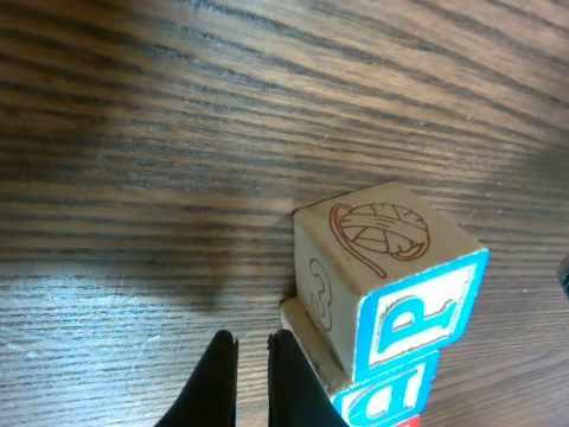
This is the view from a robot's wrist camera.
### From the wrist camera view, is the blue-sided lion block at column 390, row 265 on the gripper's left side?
No.

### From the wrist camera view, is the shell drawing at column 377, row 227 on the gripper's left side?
No.

